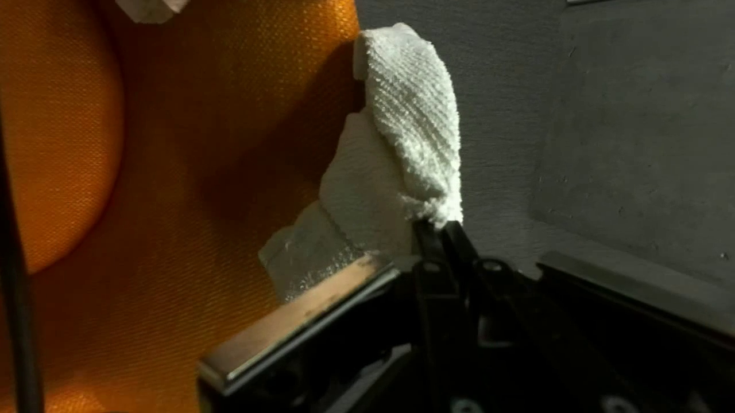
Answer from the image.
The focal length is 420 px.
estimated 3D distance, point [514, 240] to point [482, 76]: 66 cm
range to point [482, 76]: 136 cm
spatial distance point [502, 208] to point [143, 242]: 133 cm
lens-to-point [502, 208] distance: 158 cm
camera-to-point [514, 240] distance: 165 cm
